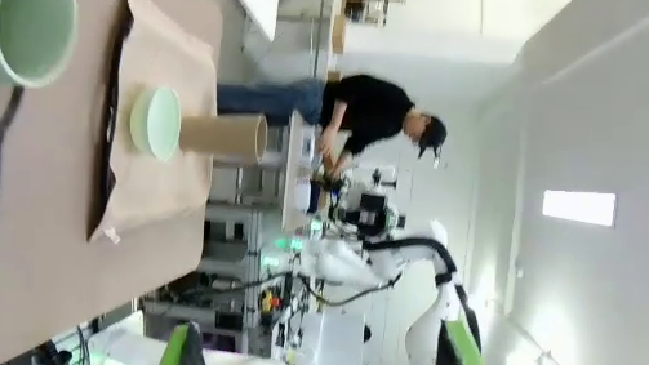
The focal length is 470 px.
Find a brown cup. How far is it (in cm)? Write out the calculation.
Position in the image: (225, 134)
Opposite edges: (223, 116), (223, 156)
Size in pixels = 156 - 116 = 40 px
True size ≈ 7.4 cm
Distance from the camera = focal length · true size / size in pixels = 470 · 7.4 / 40 = 87.0 cm
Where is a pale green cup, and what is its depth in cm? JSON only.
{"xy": [17, 14], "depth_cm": 25.5}
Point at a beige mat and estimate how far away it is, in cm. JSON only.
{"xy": [147, 190], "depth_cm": 71.5}
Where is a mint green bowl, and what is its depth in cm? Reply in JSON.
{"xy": [154, 123], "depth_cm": 63.6}
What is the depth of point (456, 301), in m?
1.063
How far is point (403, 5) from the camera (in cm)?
400.6
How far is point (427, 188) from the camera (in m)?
4.606
